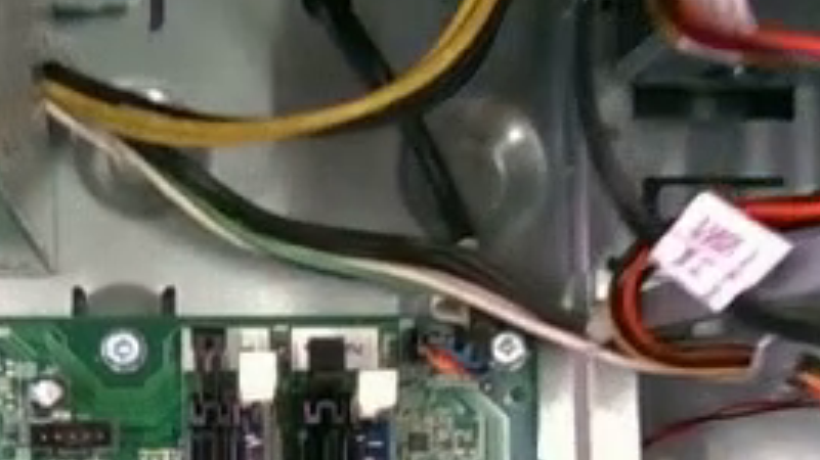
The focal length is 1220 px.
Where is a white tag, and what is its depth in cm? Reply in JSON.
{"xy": [717, 253], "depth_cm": 16.1}
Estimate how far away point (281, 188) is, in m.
0.24
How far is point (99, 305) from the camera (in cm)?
23.9
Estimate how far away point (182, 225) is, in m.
0.24
